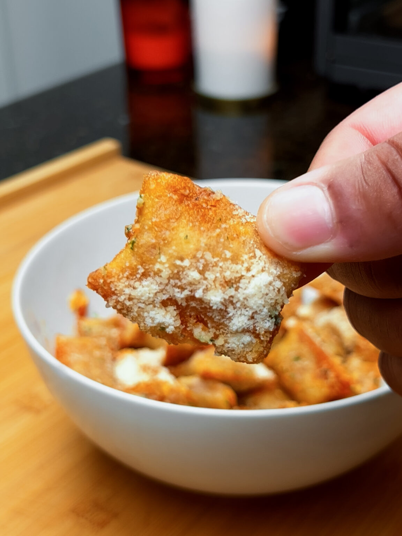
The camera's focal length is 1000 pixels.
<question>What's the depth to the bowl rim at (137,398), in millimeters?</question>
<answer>354 millimeters</answer>
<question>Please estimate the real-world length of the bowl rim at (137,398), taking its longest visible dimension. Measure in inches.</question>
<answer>5.6 inches</answer>
